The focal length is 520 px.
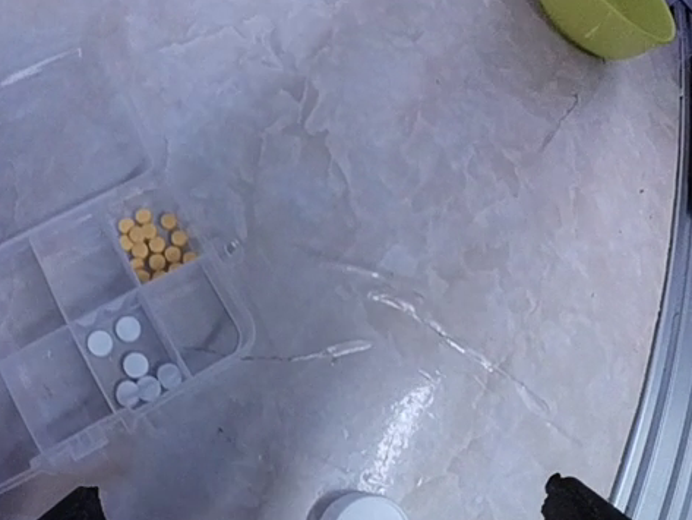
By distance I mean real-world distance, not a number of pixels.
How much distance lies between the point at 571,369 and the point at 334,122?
0.153 meters

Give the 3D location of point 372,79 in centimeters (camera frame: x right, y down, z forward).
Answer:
(1.3, -8.4, 23.1)

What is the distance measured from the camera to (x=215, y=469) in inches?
6.09

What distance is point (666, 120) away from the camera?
12.89 inches

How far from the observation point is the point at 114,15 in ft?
0.642

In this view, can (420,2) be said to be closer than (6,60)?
No

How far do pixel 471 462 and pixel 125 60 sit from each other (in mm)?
213

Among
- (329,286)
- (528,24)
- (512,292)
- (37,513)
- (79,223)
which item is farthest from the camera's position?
(528,24)

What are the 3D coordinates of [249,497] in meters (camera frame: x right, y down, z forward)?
(-0.031, 0.078, 0.155)

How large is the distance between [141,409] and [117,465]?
2.0 cm

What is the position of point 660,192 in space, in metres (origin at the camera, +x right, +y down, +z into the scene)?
(0.204, -0.043, 0.291)

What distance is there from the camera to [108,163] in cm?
17.4

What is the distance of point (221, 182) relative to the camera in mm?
188

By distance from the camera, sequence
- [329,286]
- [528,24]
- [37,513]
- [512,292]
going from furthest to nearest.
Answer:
[528,24] > [512,292] > [329,286] > [37,513]

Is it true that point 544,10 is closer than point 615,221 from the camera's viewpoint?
No

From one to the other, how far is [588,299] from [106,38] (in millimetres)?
253

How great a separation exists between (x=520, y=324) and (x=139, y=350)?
6.05 inches

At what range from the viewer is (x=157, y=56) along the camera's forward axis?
196 millimetres

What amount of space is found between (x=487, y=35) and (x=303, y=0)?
0.112 m

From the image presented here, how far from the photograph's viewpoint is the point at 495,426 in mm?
195

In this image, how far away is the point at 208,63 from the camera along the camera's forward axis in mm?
203

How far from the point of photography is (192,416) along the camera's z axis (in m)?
0.158
